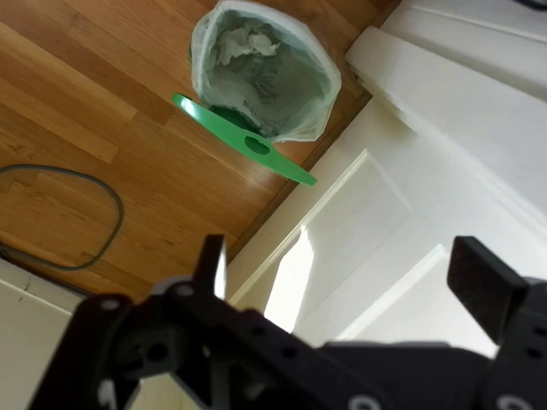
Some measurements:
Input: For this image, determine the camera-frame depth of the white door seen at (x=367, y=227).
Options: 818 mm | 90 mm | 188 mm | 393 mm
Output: 818 mm
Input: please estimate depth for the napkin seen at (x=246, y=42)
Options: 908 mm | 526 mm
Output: 908 mm
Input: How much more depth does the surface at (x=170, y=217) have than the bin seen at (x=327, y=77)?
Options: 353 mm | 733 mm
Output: 353 mm
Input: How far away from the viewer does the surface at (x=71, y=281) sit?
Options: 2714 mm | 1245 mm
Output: 1245 mm
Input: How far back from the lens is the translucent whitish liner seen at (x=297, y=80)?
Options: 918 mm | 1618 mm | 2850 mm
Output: 918 mm
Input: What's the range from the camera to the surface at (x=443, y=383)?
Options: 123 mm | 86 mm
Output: 86 mm
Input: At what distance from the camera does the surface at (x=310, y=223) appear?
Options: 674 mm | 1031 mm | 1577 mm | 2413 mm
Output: 1031 mm
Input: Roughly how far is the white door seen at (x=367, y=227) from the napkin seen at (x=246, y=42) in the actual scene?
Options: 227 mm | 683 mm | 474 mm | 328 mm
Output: 474 mm
